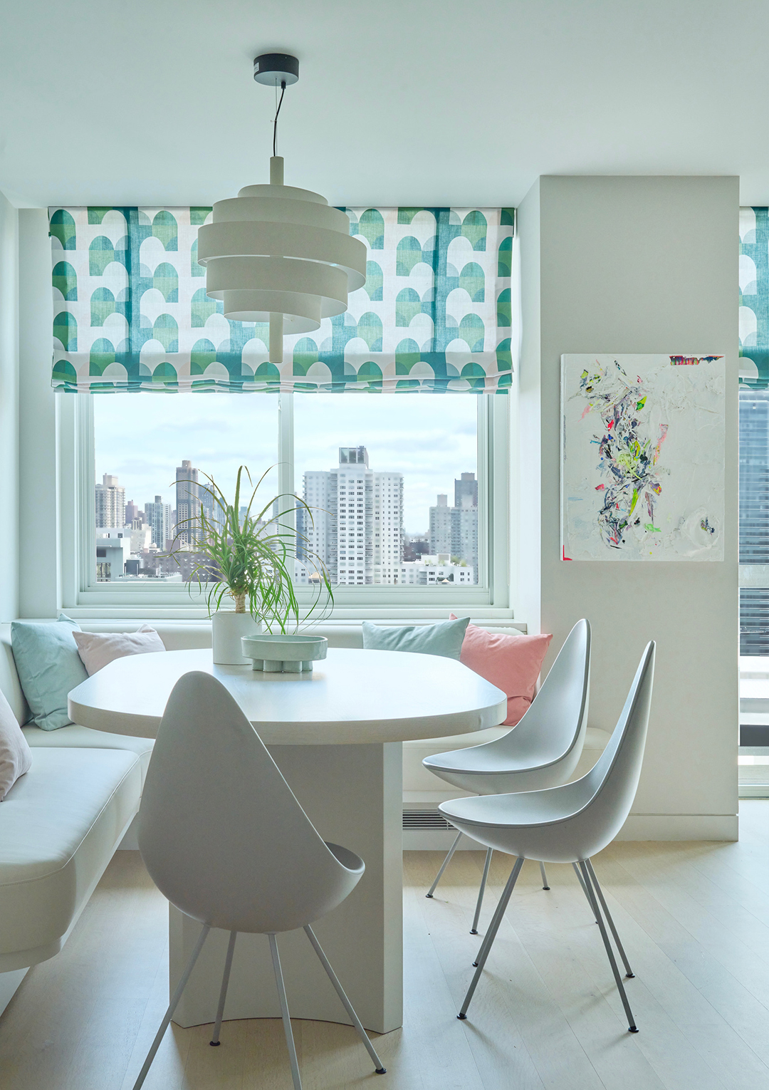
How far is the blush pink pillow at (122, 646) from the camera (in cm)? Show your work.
Edge pixels: (79, 655), (155, 630)
Real size: about 31.8 cm
Size in pixels = sqrt((155 - 79)^2 + (655 - 630)^2) = 80 px
Focal length: about 880 px
Distance = focal length * real size / size in pixels = 880 * 31.8 / 80 = 349.8 cm
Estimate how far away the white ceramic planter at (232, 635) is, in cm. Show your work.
Edge pixels: (232, 611), (232, 664)
Real size: about 14.6 cm
Size in pixels = 664 - 611 = 53 px
Distance = focal length * real size / size in pixels = 880 * 14.6 / 53 = 242.4 cm
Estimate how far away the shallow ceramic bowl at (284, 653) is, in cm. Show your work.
Edge pixels: (242, 652), (327, 652)
Real size: about 21.7 cm
Size in pixels = 327 - 242 = 85 px
Distance = focal length * real size / size in pixels = 880 * 21.7 / 85 = 224.7 cm
